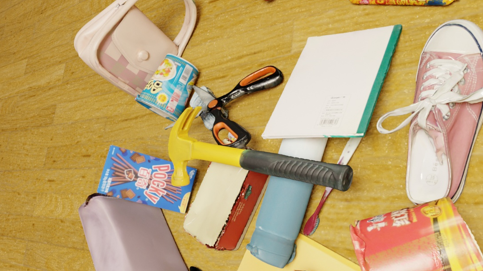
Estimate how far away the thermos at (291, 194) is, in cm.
58.6
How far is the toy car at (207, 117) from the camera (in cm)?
75.8
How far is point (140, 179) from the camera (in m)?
0.71
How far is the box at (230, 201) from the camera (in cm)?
65.5
